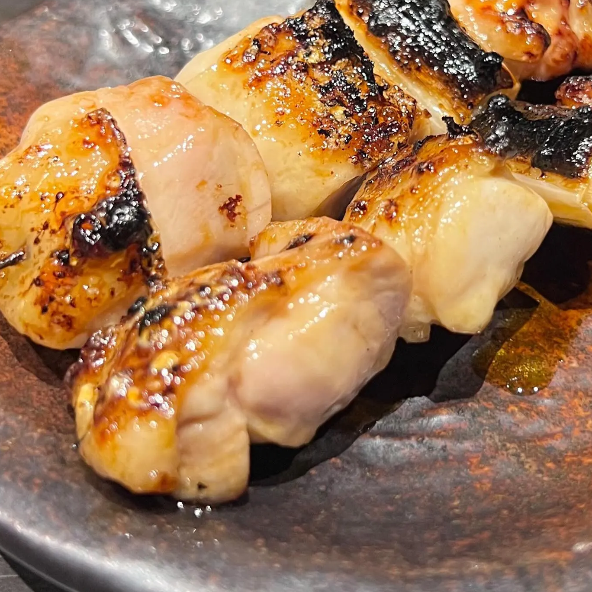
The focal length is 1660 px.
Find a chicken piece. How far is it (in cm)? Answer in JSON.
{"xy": [238, 361], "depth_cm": 23.5}
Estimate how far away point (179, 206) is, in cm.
25.6
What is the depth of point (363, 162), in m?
0.28
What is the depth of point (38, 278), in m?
0.25
